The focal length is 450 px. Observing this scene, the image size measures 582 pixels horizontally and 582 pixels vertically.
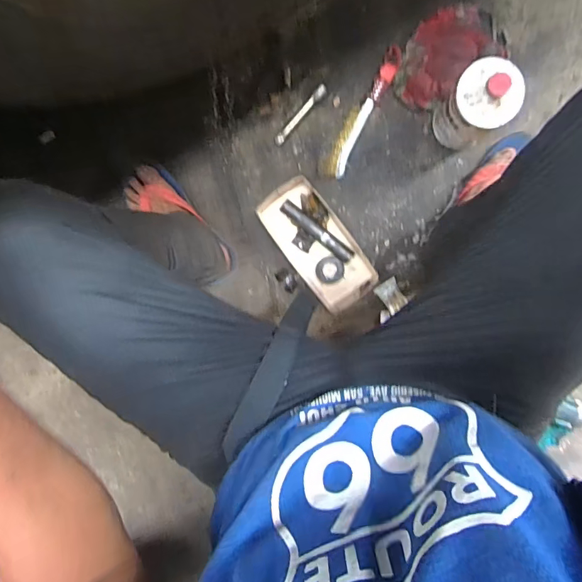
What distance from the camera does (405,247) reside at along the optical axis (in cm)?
81.3

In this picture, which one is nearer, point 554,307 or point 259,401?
point 554,307

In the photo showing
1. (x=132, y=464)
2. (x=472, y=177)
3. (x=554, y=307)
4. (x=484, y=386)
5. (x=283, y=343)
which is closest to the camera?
(x=554, y=307)

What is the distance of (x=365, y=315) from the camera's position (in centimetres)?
82.6

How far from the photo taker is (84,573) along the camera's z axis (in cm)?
34.2

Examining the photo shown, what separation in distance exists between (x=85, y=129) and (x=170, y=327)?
0.589 metres

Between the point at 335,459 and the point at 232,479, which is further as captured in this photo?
the point at 232,479

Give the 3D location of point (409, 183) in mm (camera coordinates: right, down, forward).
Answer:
(210, -191, 799)

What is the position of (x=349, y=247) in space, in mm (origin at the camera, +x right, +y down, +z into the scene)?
(103, -77, 802)

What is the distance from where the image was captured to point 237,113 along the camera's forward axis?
80.7 centimetres

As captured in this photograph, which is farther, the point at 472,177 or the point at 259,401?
the point at 472,177

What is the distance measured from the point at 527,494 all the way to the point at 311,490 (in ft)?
0.500

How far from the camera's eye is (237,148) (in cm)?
81.3

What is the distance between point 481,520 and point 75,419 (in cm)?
85.5

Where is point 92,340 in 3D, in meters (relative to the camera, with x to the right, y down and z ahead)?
(-0.173, 0.043, 0.393)

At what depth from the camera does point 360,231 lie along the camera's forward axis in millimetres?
812

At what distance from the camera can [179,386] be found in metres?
0.431

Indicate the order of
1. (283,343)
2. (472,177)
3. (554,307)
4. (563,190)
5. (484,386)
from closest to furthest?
(563,190)
(554,307)
(484,386)
(283,343)
(472,177)

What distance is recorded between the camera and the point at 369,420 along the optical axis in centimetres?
36.4

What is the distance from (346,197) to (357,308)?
0.202 m

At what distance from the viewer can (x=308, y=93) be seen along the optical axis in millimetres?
794

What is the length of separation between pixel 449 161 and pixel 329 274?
0.936 feet

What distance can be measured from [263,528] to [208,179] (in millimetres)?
629
